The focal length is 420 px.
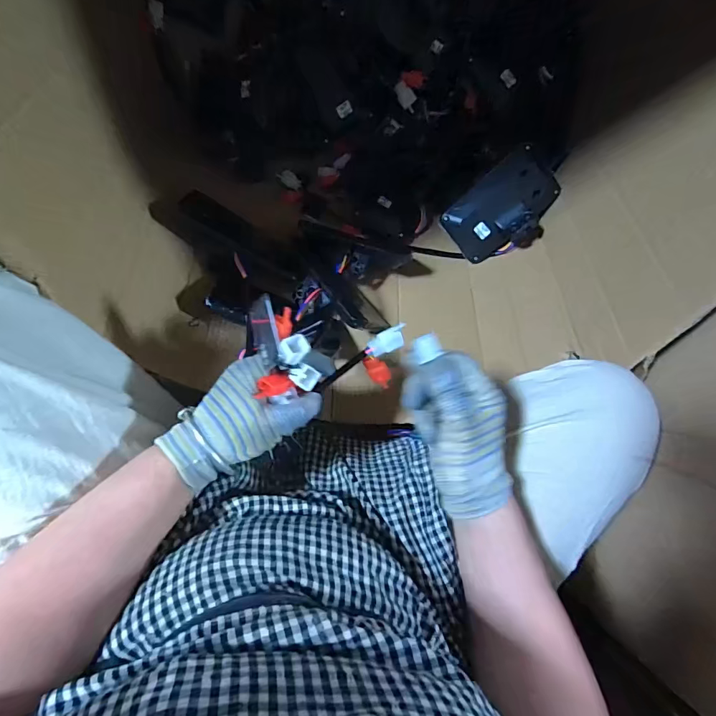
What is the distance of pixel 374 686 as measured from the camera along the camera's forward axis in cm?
20.9

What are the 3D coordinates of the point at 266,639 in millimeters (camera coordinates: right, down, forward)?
(-52, 159, 239)

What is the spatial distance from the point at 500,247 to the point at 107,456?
0.563 metres

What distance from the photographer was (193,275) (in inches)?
20.85

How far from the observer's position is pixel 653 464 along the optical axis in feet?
1.325

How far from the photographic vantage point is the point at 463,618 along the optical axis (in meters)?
0.350

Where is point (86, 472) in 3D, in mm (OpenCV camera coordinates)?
(-202, 85, 316)

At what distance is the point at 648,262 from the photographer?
43.8cm

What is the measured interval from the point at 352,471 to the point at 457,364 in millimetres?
170

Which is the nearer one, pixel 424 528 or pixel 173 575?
pixel 173 575

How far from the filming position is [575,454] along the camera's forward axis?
0.380 meters

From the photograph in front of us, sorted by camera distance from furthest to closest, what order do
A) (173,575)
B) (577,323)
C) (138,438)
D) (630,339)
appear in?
(577,323) → (630,339) → (138,438) → (173,575)

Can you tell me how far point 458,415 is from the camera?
32.8 centimetres

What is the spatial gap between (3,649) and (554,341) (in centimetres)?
55.1

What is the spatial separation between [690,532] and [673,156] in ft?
1.225

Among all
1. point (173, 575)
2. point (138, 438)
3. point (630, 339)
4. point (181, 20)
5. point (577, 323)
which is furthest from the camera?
point (181, 20)

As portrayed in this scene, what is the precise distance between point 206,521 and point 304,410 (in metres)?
0.123

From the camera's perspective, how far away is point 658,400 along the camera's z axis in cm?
41.8

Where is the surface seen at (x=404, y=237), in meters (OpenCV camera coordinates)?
(0.073, -0.189, 0.666)

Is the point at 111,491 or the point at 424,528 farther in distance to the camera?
the point at 424,528

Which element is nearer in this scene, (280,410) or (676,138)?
(280,410)

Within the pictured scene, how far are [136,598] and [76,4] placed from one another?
0.542m

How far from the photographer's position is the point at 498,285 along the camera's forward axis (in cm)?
61.6
